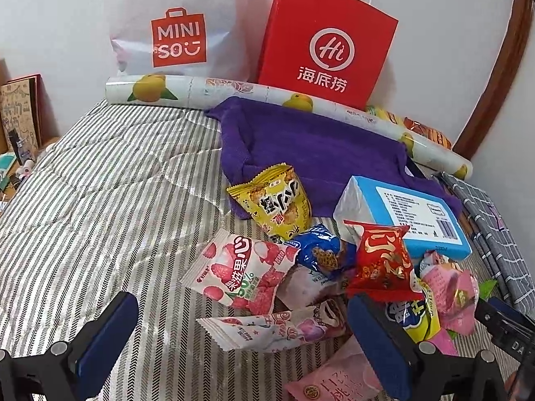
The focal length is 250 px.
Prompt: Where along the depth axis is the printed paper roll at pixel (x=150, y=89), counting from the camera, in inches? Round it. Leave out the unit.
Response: 14

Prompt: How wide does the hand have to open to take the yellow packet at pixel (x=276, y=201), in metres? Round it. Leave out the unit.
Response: 0.05

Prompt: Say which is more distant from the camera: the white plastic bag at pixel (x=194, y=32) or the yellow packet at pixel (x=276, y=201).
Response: white plastic bag

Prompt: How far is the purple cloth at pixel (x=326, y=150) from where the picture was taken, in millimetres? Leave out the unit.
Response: 370

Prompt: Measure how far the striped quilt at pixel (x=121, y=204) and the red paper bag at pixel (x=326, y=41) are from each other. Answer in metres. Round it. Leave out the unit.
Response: 0.41

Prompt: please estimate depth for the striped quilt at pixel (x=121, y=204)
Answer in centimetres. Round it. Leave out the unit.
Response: 22

